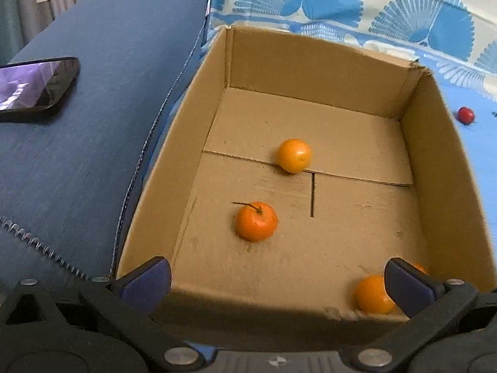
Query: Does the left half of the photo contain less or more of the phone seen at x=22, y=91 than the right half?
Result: more
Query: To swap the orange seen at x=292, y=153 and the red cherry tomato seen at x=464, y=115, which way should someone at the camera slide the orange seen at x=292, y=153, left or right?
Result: right
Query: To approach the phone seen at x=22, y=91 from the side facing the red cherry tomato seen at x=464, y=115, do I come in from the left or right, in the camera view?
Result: right
